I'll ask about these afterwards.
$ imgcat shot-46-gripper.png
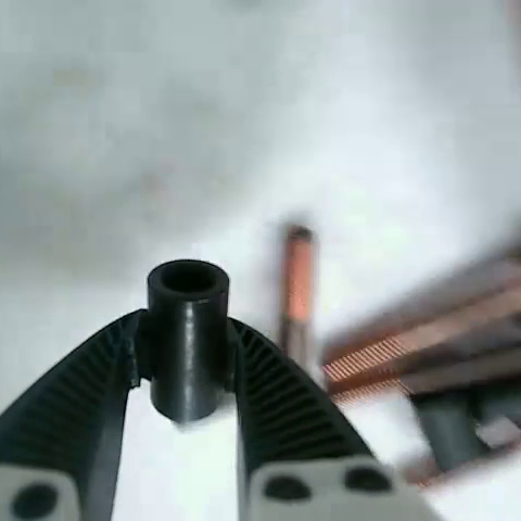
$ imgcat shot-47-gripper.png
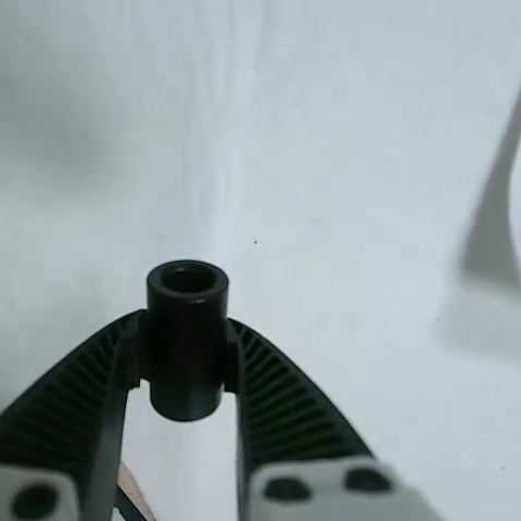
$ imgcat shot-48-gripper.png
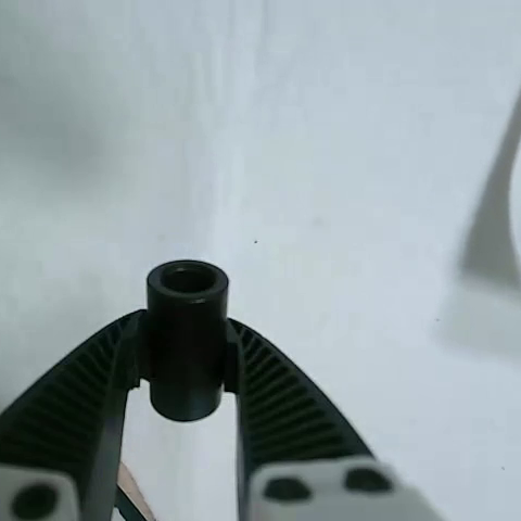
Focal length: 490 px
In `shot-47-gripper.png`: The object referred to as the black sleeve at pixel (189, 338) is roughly 45 mm long.
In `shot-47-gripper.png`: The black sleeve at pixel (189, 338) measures 22 mm across.
